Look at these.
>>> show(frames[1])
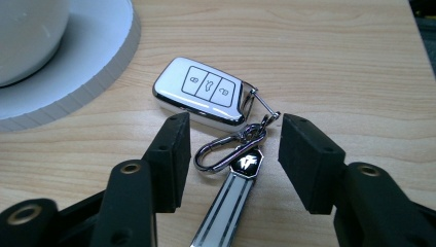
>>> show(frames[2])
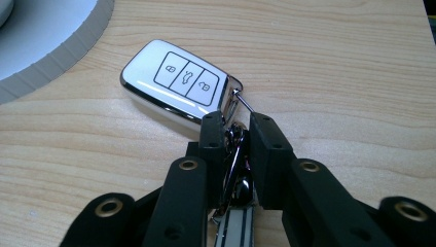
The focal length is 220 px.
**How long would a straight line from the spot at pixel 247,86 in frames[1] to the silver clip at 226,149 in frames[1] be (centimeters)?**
4.7 cm.

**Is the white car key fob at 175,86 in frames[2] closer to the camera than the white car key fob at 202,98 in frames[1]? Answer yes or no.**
Yes.

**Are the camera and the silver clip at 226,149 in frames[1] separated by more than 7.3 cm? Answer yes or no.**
Yes.

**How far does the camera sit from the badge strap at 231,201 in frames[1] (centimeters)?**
11.8 cm.

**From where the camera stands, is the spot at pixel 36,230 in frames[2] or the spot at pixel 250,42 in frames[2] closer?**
The spot at pixel 36,230 in frames[2].

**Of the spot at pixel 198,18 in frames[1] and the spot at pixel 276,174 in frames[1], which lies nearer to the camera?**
The spot at pixel 276,174 in frames[1].

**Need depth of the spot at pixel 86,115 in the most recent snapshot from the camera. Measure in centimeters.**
12.8 cm.

